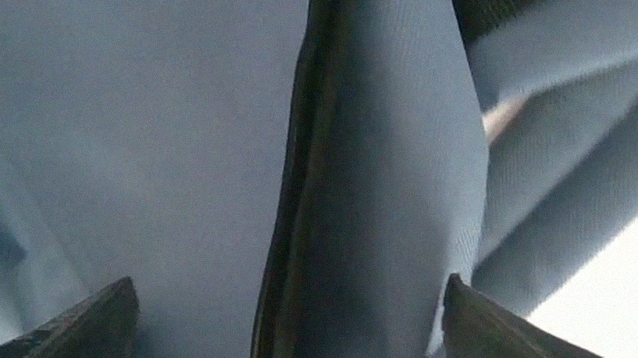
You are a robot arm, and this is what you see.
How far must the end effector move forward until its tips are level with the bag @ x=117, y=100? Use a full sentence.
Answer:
The approach-axis offset between the TCP and the bag @ x=117, y=100 is 8.2cm.
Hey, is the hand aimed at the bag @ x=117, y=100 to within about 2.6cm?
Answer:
No.
